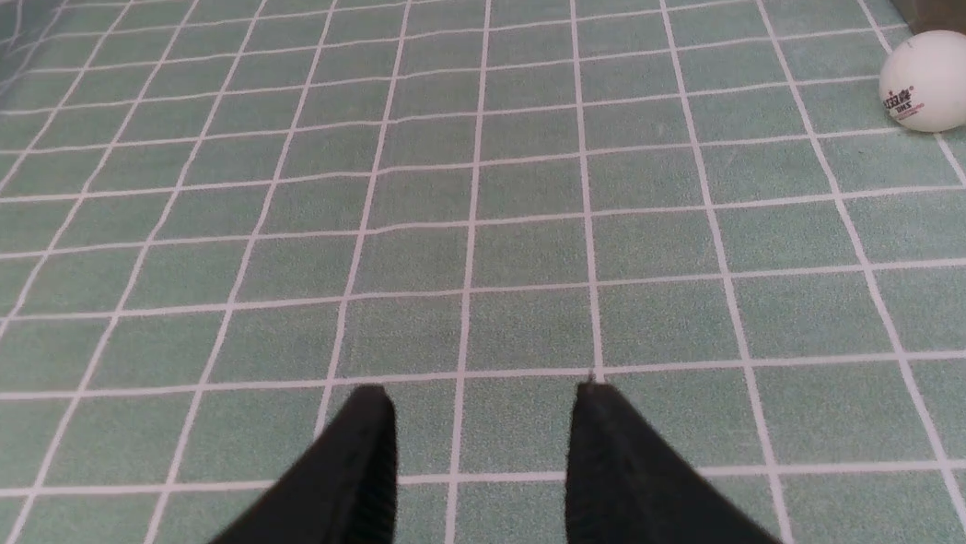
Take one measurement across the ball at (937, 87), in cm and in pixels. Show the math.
Real span: about 4.1 cm
Endpoints: (919, 34), (951, 128)
Apparent span = sqrt((951 - 919)^2 + (128 - 34)^2) = 99 px
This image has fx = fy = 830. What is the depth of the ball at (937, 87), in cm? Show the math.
Depth = focal length * real span / apparent span = 830 * 4.1 / 99 = 34.4 cm
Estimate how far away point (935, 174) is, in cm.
33.7
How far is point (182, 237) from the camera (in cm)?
36.1
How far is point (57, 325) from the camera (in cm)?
32.9
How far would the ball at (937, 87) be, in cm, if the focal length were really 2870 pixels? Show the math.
Depth = focal length * real span / apparent span = 2870 * 4.1 / 99 = 118.9 cm
